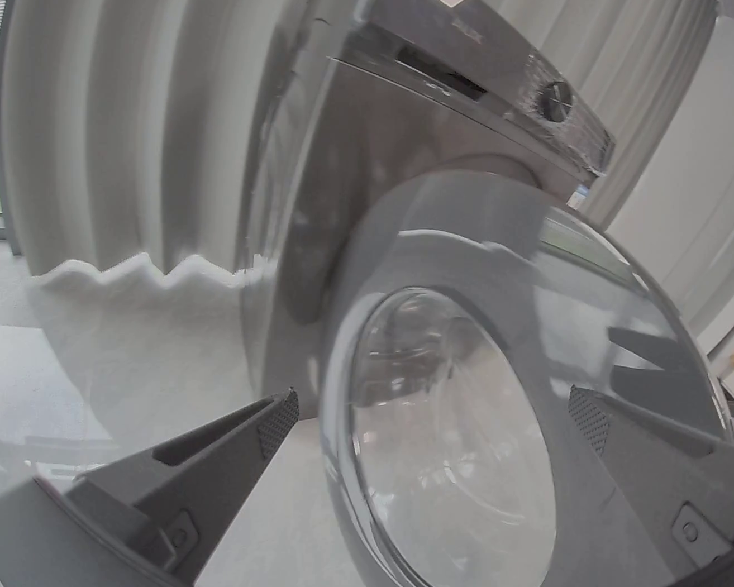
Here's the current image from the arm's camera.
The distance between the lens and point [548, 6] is 0.54 m.
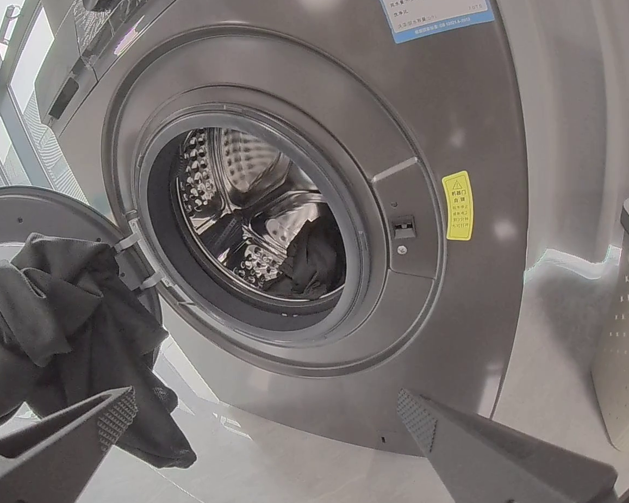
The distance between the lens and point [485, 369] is 0.28 m.
